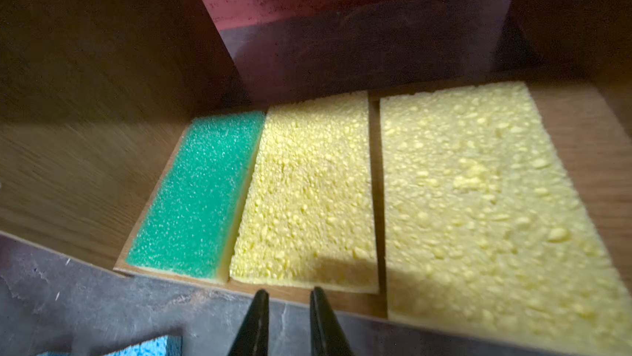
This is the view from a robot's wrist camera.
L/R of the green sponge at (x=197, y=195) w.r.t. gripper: left
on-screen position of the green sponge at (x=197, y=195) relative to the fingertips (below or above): above
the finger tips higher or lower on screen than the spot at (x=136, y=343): higher
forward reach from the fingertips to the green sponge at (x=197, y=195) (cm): 7.8
